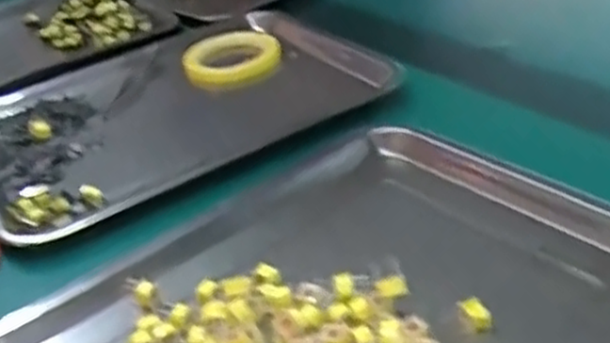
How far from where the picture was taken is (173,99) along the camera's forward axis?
2.531ft

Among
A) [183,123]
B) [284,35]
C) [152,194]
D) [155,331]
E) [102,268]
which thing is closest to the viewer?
[155,331]

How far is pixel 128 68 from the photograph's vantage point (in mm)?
823

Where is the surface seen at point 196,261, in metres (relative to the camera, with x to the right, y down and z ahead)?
(-0.079, 0.065, 0.539)

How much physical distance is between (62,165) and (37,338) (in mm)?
225

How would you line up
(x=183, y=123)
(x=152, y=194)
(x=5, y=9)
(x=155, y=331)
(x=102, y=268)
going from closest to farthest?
(x=155, y=331) → (x=102, y=268) → (x=152, y=194) → (x=183, y=123) → (x=5, y=9)

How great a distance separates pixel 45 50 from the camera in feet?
3.035

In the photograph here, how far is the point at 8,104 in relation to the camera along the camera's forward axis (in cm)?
77.0

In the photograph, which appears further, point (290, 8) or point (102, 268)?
point (290, 8)

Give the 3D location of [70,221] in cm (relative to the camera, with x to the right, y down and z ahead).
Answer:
(-18.2, 3.9, 57.2)

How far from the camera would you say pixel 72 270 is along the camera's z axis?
0.533 meters

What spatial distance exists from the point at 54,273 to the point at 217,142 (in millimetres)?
240

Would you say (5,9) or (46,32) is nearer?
(46,32)

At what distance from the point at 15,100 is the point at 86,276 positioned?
13.06 inches

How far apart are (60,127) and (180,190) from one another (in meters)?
0.208

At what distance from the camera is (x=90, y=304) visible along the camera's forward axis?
19.56 inches

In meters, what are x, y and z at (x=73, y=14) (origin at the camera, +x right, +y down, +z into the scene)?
(-0.292, -0.198, 0.924)

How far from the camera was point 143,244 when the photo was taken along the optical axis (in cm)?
54.9

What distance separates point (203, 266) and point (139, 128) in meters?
0.245

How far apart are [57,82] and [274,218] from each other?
36.8 centimetres

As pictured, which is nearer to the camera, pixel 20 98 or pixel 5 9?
pixel 20 98

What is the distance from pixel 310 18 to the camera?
0.920 metres

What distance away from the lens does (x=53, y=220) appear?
584 mm
